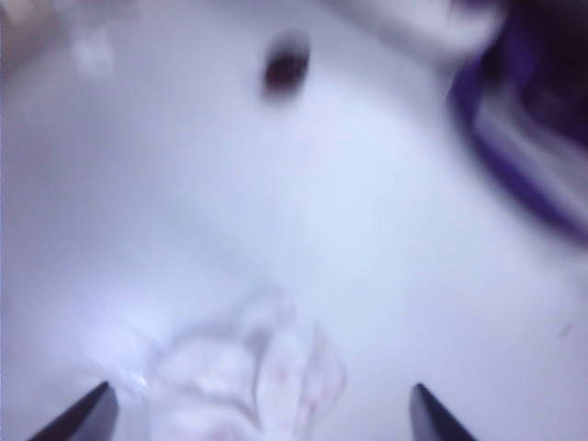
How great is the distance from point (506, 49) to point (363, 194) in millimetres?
123

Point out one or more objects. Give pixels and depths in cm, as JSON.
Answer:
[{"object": "wet wipes", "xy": [249, 377], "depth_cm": 20.3}]

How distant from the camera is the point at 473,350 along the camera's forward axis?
220mm

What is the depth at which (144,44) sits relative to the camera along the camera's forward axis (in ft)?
0.882

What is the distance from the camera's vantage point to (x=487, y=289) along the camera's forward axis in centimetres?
23.3

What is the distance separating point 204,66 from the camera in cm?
26.7

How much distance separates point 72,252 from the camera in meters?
0.216

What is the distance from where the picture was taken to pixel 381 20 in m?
0.298

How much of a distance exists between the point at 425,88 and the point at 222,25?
142 mm

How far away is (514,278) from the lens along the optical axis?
237mm

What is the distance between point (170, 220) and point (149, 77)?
0.318 ft

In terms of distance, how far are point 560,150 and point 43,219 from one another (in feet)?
0.939

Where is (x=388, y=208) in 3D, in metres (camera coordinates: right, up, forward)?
(0.051, 0.008, 0.244)

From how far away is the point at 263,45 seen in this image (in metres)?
0.278

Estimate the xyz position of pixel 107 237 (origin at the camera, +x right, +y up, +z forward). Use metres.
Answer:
(-0.102, -0.008, 0.221)
